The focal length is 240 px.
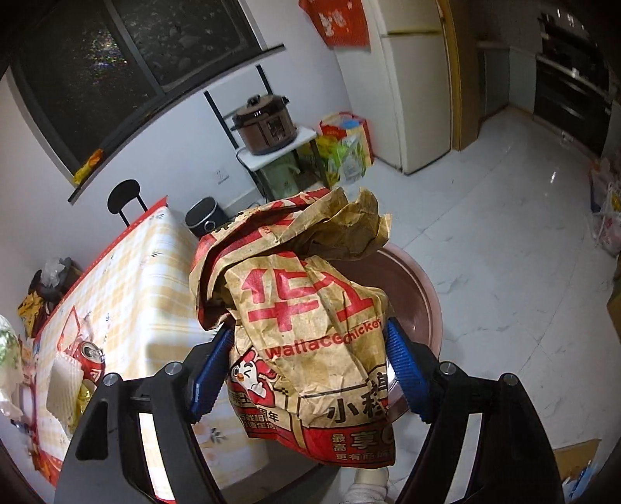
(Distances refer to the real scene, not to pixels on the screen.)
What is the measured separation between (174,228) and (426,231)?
108.9cm

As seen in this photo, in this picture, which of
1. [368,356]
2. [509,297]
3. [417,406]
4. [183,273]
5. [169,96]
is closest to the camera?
[417,406]

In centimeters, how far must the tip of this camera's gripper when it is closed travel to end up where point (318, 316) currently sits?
4.7

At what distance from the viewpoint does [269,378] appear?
0.086 metres

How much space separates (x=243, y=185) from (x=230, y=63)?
0.853 metres

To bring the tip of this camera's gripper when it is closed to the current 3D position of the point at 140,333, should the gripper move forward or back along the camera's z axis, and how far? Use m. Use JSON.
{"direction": "forward", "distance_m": 0.114}

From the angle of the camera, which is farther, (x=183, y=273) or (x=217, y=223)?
(x=217, y=223)

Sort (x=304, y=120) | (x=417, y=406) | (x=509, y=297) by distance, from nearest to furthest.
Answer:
(x=417, y=406) < (x=509, y=297) < (x=304, y=120)

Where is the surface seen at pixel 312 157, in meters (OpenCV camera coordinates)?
(0.022, -0.608, 1.352)

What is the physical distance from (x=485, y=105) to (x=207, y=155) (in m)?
2.290

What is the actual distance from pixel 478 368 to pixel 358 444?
94.5cm

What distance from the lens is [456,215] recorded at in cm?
108.6

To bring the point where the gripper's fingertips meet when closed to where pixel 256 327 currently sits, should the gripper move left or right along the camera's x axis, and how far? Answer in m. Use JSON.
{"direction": "left", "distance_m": 0.021}

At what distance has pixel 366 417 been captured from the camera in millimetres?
73

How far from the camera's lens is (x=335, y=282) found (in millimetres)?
102

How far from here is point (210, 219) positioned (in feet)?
4.234

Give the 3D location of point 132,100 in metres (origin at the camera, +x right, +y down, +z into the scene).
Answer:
(-1.033, -0.924, 0.869)

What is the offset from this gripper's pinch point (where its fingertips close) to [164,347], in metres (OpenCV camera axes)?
(-0.181, 0.075, 0.113)

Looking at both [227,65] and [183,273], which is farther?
[227,65]

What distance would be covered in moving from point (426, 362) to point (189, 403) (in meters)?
0.082

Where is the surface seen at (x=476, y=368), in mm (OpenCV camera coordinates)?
(644, 427, 680)

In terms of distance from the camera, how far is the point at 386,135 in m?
1.251

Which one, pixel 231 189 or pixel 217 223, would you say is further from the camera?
pixel 231 189

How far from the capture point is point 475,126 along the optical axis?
125.4cm

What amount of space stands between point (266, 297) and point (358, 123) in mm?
1540

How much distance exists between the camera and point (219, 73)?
0.976m

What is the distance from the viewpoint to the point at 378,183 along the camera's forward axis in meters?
1.382
